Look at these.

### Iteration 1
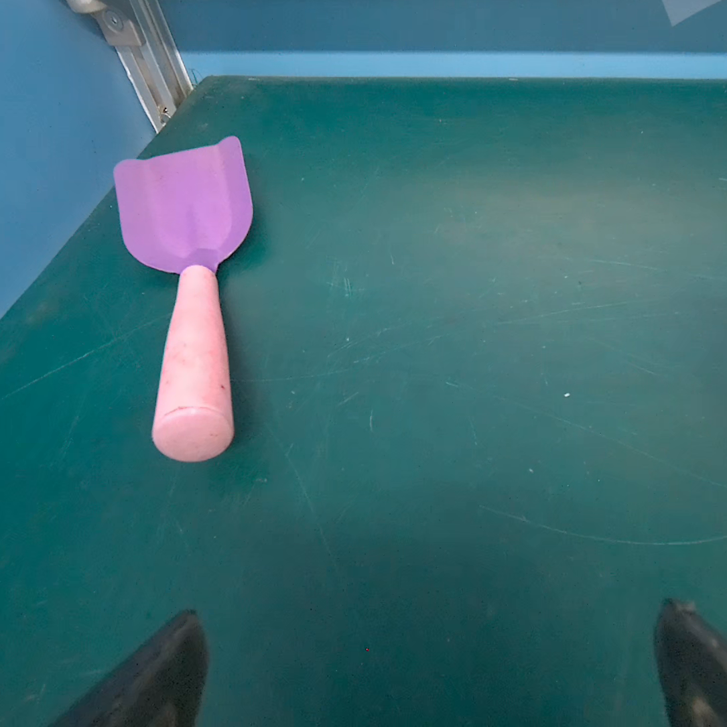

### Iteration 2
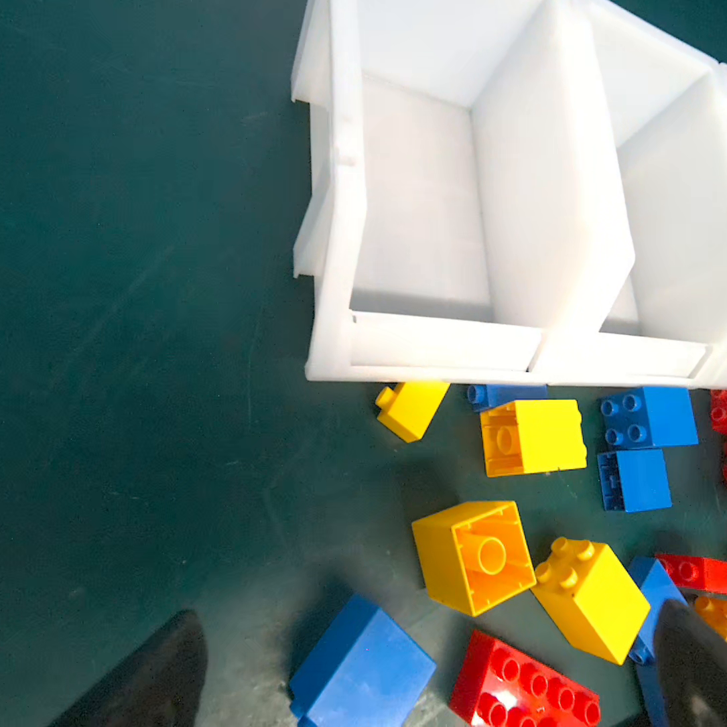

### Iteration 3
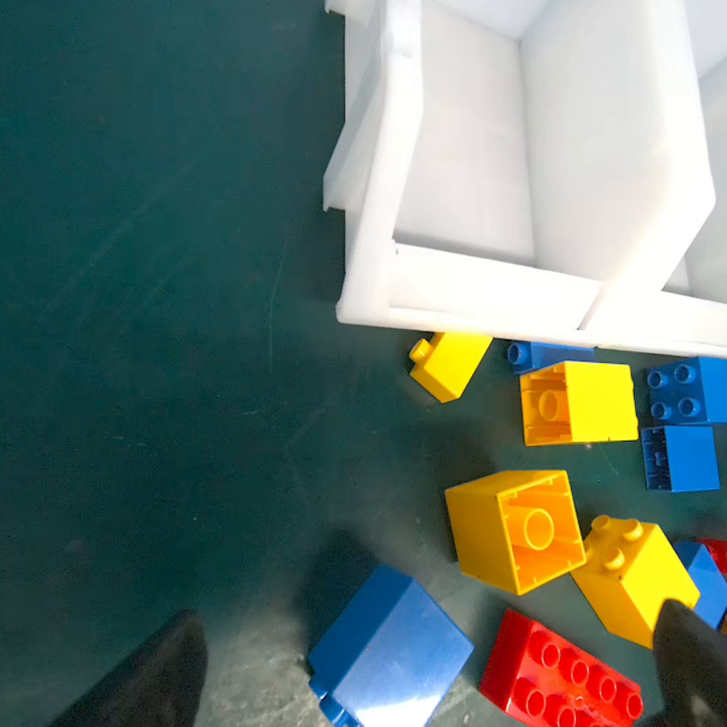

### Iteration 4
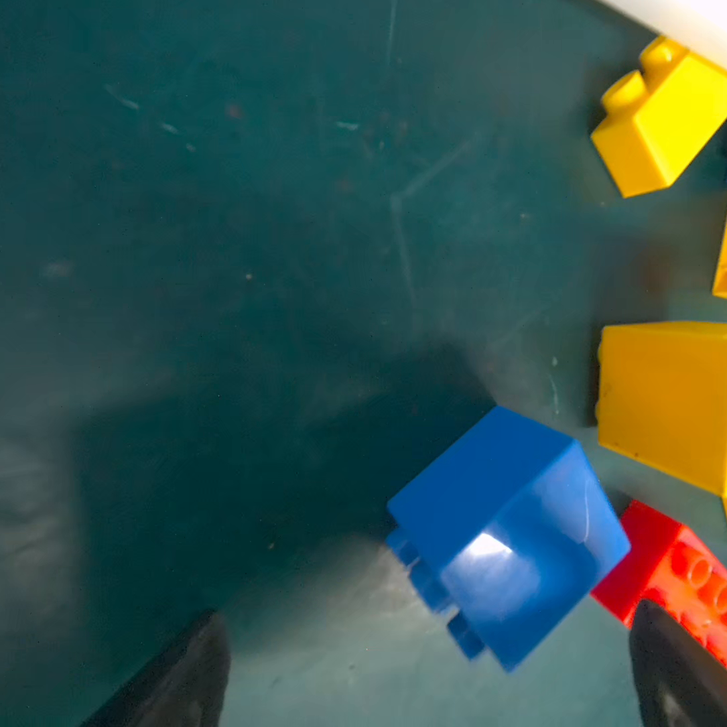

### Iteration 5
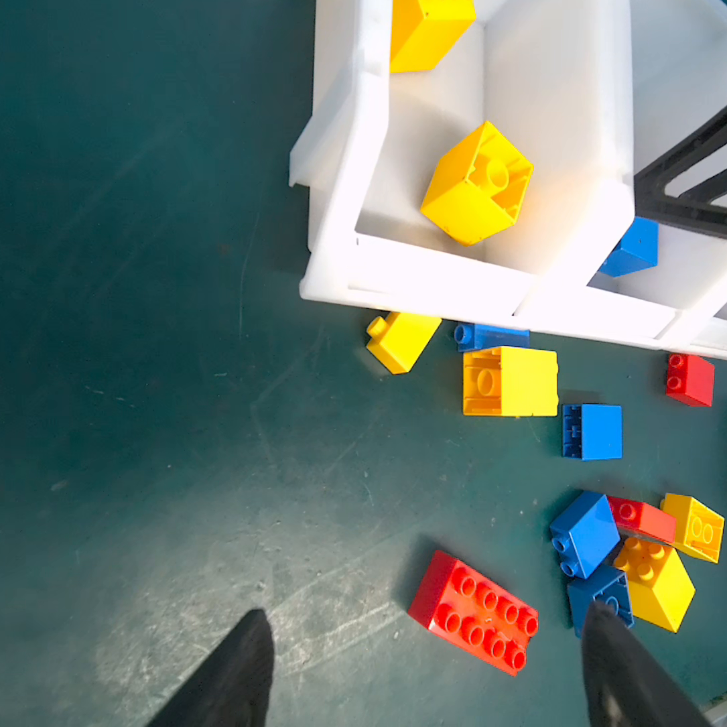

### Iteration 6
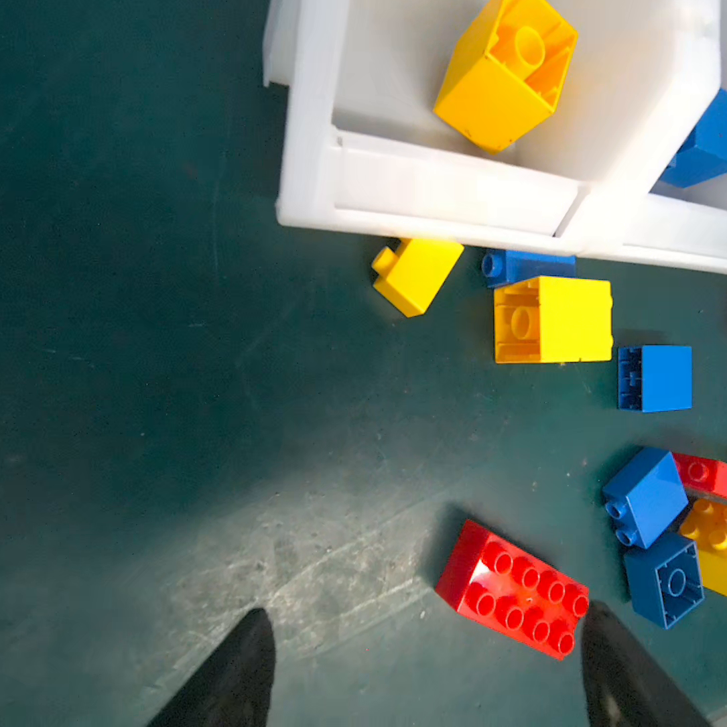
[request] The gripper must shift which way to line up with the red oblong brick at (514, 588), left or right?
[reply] right
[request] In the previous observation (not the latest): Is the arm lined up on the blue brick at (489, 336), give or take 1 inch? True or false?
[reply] false
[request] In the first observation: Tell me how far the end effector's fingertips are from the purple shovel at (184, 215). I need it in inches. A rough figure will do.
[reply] 8 inches
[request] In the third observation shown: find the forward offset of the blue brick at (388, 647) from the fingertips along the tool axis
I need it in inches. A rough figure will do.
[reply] 1 inch
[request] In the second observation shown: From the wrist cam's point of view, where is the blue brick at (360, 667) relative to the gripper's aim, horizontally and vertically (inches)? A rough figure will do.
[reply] left: 1 inch and down: 3 inches
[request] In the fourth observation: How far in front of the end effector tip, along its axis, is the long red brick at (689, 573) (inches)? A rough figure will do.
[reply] 1 inch
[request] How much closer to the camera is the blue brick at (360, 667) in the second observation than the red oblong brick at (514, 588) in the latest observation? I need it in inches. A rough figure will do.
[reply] 1 inch
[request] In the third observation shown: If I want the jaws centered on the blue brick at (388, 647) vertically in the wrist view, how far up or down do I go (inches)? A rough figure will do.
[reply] down: 2 inches
